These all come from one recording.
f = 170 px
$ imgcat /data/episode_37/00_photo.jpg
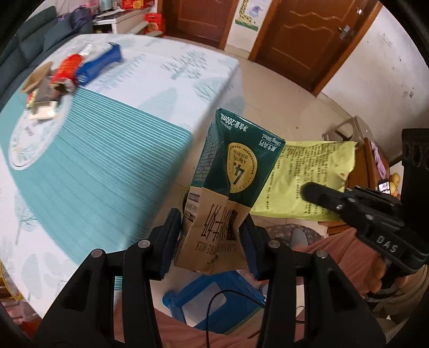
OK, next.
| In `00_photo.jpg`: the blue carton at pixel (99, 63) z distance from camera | 8.9 inches |
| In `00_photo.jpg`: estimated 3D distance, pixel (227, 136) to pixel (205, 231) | 2.2 inches |
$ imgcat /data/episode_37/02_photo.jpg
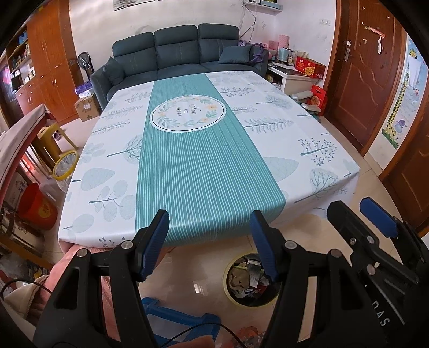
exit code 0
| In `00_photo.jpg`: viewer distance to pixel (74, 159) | 7.2 inches |
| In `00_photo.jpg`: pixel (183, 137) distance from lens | 9.1 inches |
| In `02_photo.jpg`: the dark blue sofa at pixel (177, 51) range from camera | 70.3 inches |
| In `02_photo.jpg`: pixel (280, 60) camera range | 74.8 inches |
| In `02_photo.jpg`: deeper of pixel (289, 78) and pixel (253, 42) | pixel (253, 42) |
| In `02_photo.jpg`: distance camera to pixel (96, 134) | 14.3 inches |
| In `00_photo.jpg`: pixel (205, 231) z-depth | 3.6 inches |
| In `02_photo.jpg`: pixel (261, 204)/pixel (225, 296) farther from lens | pixel (225, 296) |
